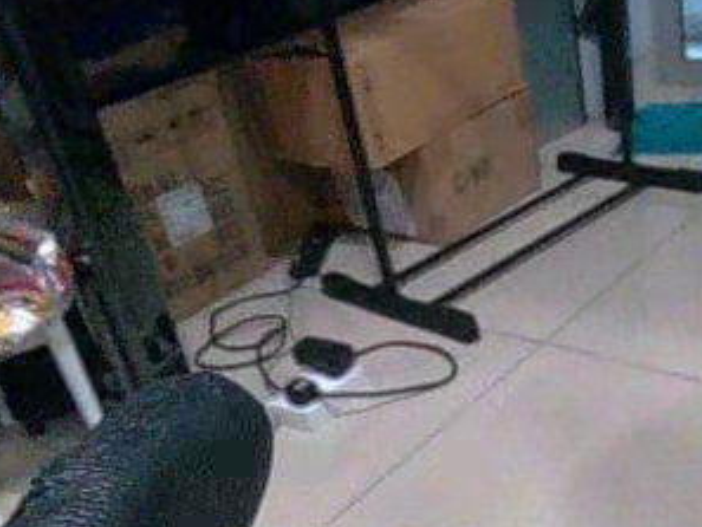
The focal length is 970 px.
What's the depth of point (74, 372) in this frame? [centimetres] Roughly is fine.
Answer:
138cm
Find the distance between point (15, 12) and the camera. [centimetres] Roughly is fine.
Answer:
121cm
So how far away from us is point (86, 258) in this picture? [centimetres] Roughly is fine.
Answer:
132cm
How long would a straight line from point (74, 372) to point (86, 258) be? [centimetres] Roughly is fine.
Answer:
17cm
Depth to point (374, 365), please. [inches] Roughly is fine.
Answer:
57in
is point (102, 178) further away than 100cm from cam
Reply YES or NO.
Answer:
YES
